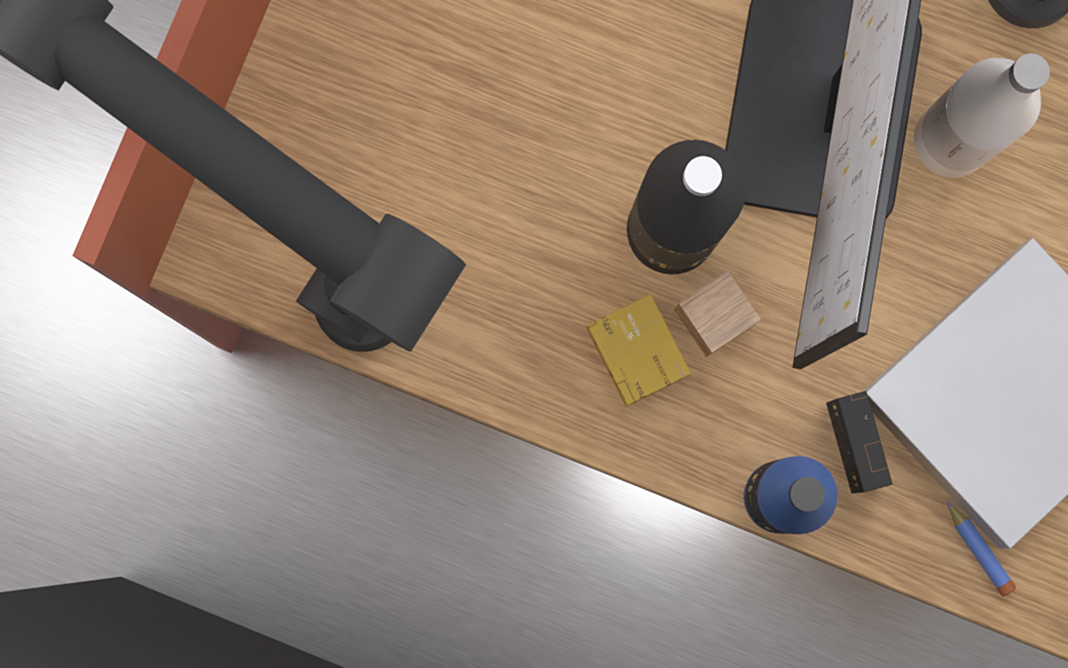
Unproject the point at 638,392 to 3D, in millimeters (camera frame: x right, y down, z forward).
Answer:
(99, 56, 1949)

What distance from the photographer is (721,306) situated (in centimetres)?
192.9

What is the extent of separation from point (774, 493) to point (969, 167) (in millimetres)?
375

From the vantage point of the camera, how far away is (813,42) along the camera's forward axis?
2001mm

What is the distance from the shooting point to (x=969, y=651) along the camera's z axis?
8.513ft

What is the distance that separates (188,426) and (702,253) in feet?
3.188

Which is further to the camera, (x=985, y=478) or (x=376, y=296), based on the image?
(x=985, y=478)

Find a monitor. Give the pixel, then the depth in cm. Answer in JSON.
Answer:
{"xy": [798, 138], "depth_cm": 199.2}

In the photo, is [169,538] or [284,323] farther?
[169,538]

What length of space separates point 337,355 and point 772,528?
445 millimetres

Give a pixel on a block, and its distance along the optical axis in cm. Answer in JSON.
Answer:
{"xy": [717, 314], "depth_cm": 192.8}

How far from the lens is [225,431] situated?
102.61 inches

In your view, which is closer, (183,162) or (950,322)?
(183,162)

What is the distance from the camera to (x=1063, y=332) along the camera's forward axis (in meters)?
1.940

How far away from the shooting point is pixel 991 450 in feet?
6.328

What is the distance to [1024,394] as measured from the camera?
1.934 metres

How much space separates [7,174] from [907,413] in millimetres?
1272

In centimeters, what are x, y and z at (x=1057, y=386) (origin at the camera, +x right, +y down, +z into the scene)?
(49.2, 4.9, 193.5)

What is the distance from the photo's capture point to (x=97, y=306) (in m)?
2.619
